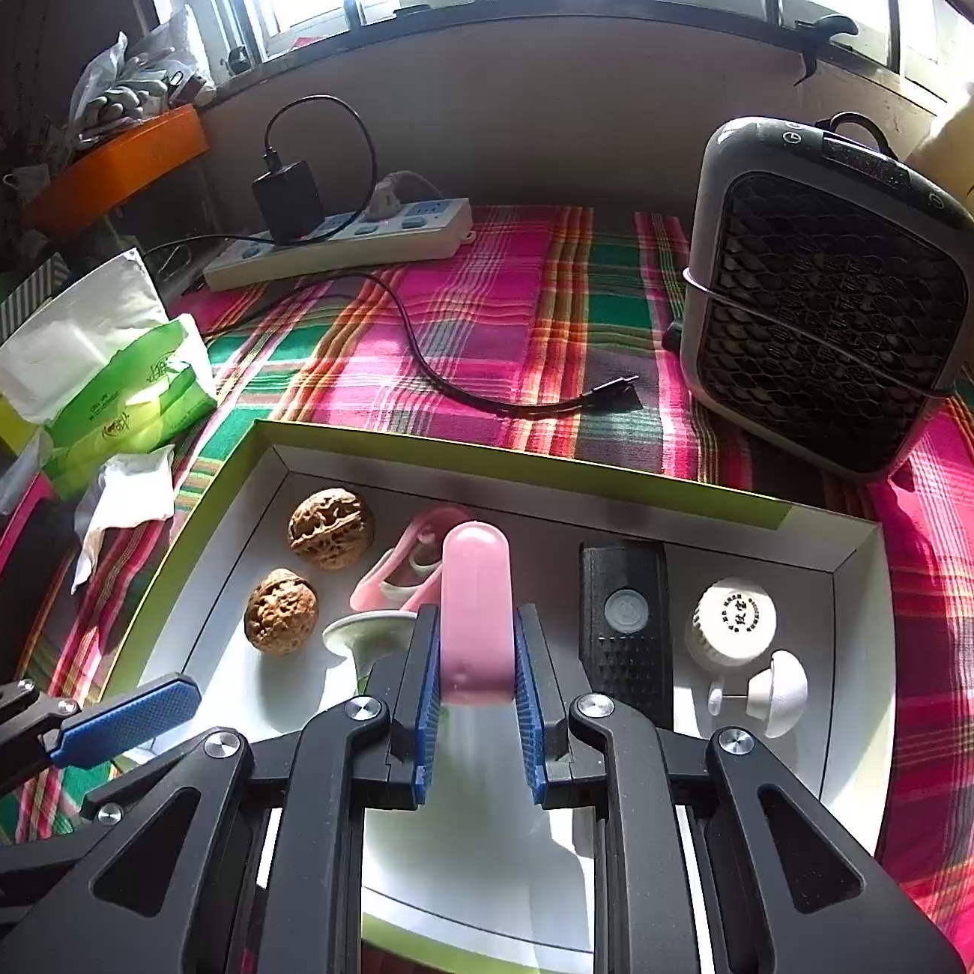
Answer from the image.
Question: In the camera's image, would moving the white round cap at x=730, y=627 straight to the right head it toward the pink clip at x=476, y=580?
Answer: no

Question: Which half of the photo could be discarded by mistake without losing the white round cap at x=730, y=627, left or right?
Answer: left

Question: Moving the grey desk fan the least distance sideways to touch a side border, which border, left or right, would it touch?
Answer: right

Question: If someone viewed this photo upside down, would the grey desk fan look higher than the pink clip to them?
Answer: no

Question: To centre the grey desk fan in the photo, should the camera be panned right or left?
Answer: right

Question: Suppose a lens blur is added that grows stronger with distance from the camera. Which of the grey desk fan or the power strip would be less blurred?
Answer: the grey desk fan

